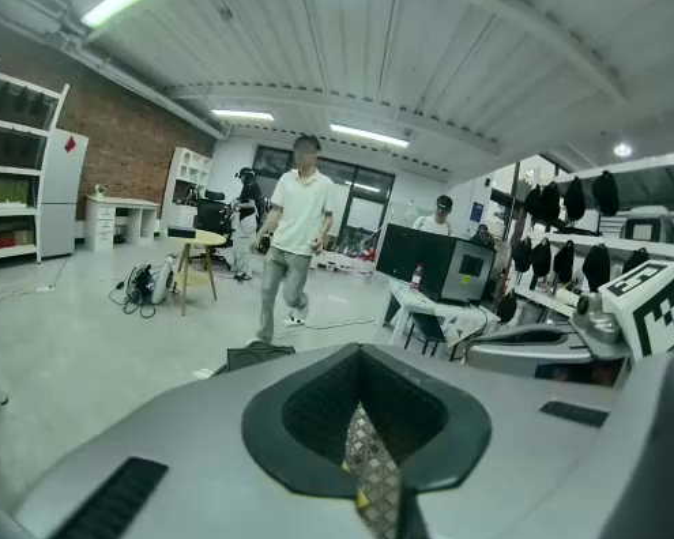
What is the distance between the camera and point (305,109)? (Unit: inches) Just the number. 111.9
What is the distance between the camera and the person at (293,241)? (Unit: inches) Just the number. 56.9
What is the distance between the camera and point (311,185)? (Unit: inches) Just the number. 53.4
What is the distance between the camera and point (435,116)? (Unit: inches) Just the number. 82.5
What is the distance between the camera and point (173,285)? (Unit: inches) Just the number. 76.5
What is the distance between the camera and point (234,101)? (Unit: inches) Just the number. 109.1
